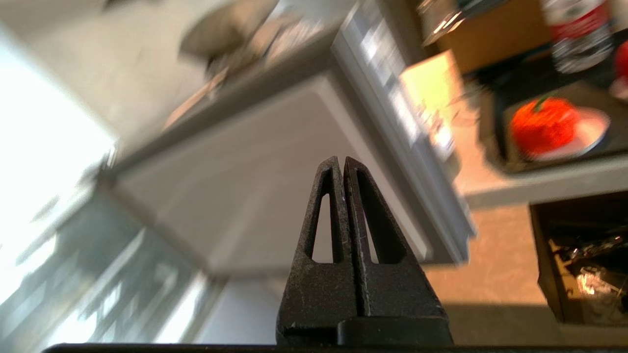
the small plate seen at x=586, y=132 observed depth = 0.432m
distance between the small plate seen at x=586, y=132 and the spot at x=469, y=329 = 0.946m
viewer distance to the spot at x=61, y=133 = 0.590m
the spot at x=74, y=226 vs the orange-red fruit seen at x=542, y=124 depth delta = 0.192m
viewer distance to the spot at x=250, y=146 = 0.428m
distance between the orange-red fruit seen at x=542, y=124 and the spot at x=32, y=122 = 0.836m
